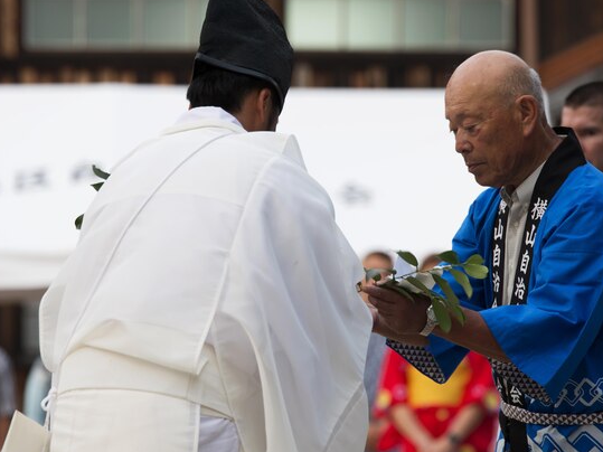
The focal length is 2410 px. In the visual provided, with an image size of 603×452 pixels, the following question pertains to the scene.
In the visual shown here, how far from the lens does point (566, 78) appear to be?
55.8ft

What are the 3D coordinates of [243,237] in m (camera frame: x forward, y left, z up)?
(5.27, 0.13, -0.03)

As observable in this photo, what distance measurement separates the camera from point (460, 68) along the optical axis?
6.25 meters

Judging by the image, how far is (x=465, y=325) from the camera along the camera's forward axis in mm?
5733

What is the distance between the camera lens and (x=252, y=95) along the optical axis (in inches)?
232

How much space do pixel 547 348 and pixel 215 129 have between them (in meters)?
0.95

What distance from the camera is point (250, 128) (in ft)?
19.4

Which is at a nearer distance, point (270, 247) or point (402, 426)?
point (270, 247)

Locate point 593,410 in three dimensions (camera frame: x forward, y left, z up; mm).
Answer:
(6006, -729, -460)

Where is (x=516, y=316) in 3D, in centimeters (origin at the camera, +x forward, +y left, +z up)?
(575, -51, -22)

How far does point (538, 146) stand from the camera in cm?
628

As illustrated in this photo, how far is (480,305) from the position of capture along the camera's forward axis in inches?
265

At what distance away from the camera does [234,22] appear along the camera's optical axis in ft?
19.5

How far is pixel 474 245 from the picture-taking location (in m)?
6.70

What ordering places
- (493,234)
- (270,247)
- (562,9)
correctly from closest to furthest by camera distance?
(270,247)
(493,234)
(562,9)

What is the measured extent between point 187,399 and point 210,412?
80 mm

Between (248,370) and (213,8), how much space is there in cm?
114

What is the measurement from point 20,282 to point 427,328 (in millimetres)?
8107

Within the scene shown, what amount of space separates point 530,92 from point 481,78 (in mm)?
160

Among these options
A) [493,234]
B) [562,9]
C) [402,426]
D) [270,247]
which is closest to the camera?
[270,247]

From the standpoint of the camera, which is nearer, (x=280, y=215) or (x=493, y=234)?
(x=280, y=215)

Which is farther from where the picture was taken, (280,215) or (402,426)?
(402,426)

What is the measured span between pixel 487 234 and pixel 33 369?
12434 mm
